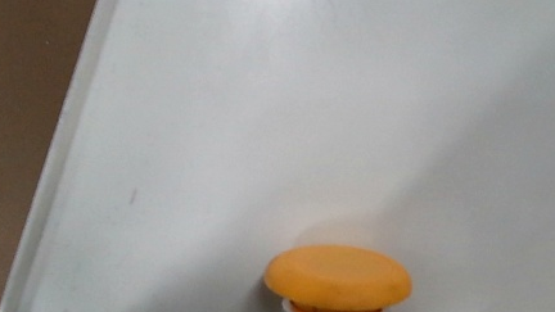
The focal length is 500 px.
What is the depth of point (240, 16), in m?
0.14
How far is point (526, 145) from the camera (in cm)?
15.5
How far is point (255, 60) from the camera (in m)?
0.14
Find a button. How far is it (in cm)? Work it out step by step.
Pixel: (337, 280)
Edge pixels: (265, 282), (411, 282)
Size in the image = 411 - 265 = 146 px
Actual size ≈ 3.9 cm
Distance from the camera = focal length × actual size / size in the image = 500 × 3.9 / 146 = 13.4 cm
